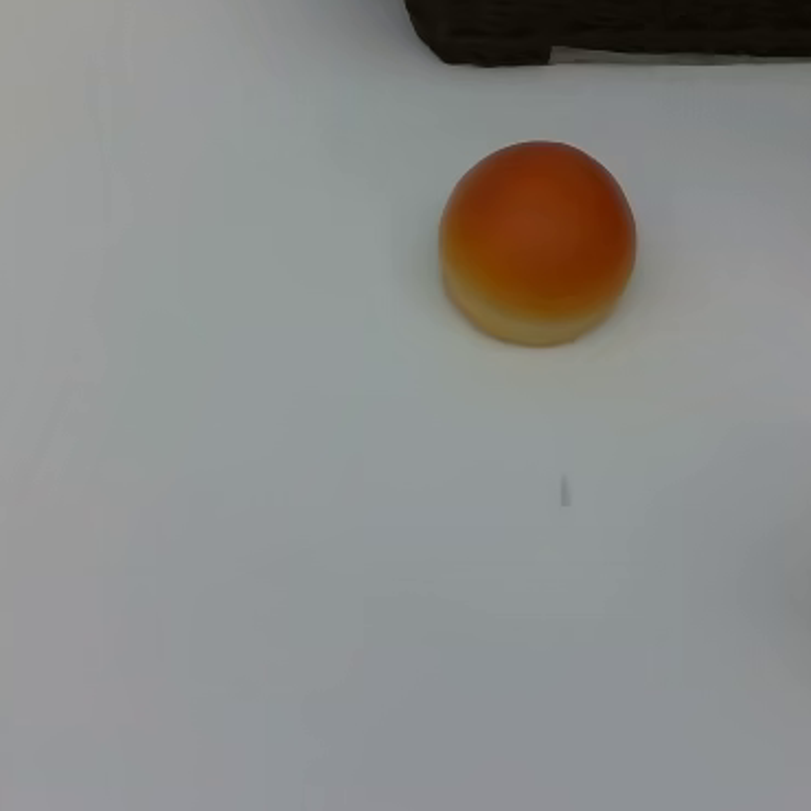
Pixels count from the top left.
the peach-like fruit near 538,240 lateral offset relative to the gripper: right: 5.0 centimeters
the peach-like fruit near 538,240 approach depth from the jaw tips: 30.0 centimeters
